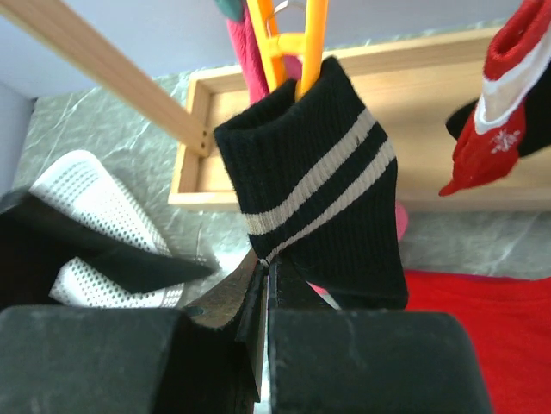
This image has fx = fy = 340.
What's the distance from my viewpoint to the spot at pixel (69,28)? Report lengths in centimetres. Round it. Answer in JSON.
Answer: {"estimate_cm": 34}
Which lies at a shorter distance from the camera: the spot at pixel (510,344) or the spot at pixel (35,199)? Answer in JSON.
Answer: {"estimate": "spot at pixel (35,199)"}
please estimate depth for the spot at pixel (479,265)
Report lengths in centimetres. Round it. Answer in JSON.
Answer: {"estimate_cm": 42}
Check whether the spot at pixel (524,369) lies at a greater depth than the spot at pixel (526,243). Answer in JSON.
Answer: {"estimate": false}
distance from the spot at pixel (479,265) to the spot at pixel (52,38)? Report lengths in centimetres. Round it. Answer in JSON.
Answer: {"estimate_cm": 54}
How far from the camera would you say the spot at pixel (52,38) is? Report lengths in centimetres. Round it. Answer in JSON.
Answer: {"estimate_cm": 33}
